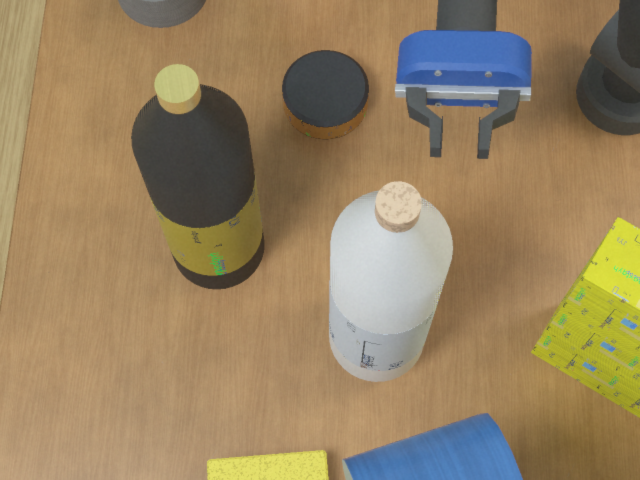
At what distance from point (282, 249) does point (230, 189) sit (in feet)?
0.692

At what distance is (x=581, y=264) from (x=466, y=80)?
34.0cm

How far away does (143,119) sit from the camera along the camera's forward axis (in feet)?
2.569

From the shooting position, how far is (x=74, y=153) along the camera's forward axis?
41.64 inches

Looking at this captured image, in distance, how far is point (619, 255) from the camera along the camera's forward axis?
79.1 centimetres

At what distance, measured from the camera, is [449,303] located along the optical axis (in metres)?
1.001

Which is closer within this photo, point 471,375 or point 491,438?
point 491,438

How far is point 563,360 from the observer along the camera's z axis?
3.120 ft

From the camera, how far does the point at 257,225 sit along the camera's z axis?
941 mm

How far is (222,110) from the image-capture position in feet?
2.551

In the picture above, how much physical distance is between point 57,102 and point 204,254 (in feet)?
0.899

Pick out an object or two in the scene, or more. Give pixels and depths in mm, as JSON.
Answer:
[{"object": "can", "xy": [325, 94], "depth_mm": 1041}]

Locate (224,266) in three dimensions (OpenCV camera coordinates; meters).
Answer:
(-0.084, 0.023, 0.952)

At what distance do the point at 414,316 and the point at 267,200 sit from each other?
0.931 ft

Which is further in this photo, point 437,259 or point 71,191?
point 71,191

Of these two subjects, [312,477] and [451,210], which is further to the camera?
[451,210]

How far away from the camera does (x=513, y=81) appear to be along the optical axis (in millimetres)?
732

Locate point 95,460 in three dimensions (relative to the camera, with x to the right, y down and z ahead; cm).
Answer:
(-19.8, 19.5, 95.0)
